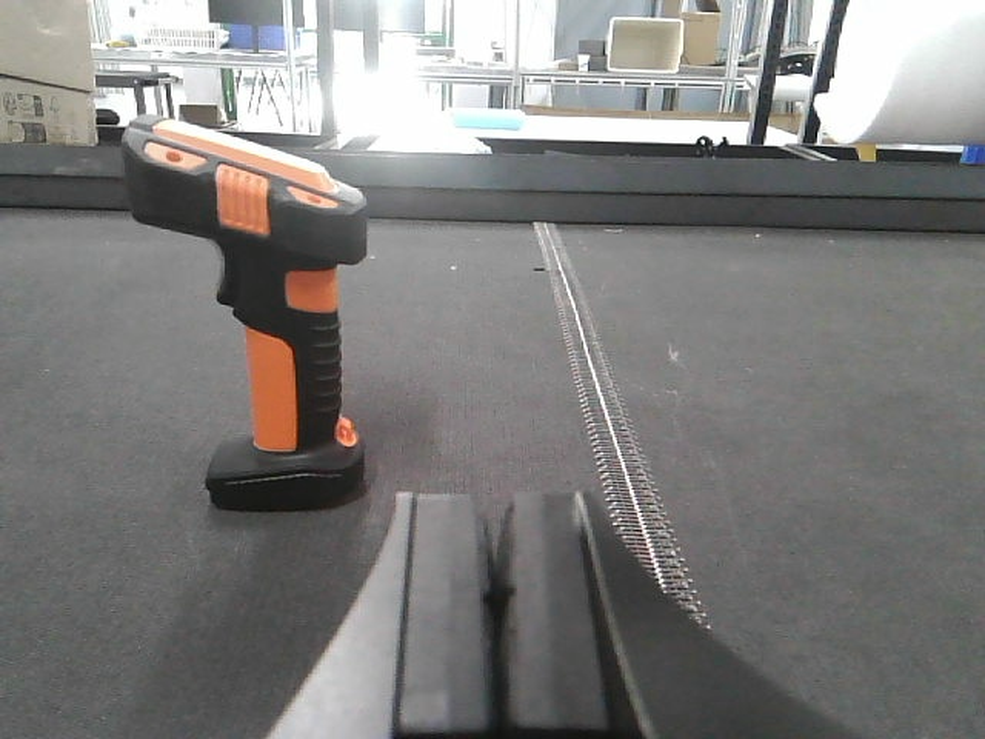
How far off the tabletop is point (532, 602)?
16.9 cm
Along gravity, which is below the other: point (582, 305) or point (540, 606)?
point (582, 305)
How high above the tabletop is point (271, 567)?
0.0 cm
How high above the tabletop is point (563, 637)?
16.9 cm
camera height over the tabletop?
23.2 cm
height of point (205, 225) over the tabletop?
15.0 cm
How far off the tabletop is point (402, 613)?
16.9 cm
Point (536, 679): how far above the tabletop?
16.9 cm
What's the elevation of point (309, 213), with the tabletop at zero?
15.4 cm
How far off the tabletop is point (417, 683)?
17.0 cm
